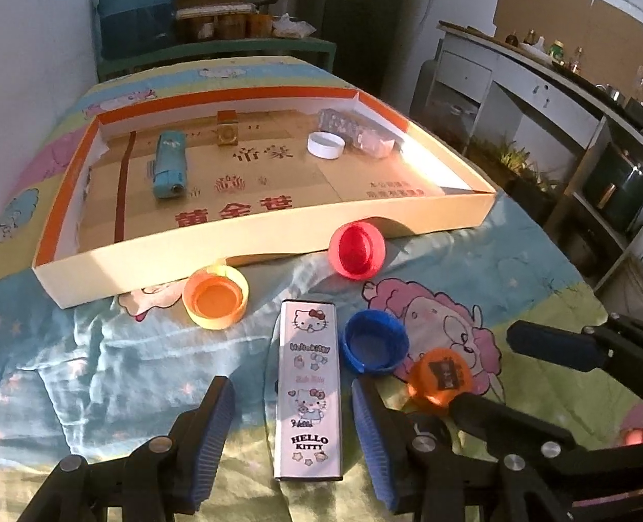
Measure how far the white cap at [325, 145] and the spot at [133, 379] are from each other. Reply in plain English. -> The distance of the white cap at [325, 145] from the spot at [133, 379] is about 225 mm.
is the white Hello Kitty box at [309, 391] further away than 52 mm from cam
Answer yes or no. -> yes
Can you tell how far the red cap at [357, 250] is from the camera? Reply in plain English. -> From the lens, the red cap at [357, 250] is about 170 mm away.
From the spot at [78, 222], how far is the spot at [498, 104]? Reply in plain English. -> The spot at [498, 104] lies at a distance from the spot at [78, 222] of about 1510 mm.
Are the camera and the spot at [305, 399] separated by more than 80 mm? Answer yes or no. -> yes
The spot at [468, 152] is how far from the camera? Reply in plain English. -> Along the camera's viewing axis, the spot at [468, 152] is 1258 mm out.
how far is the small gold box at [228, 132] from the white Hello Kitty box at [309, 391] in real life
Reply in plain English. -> distance from the white Hello Kitty box at [309, 391] to the small gold box at [228, 132] is roughly 211 mm
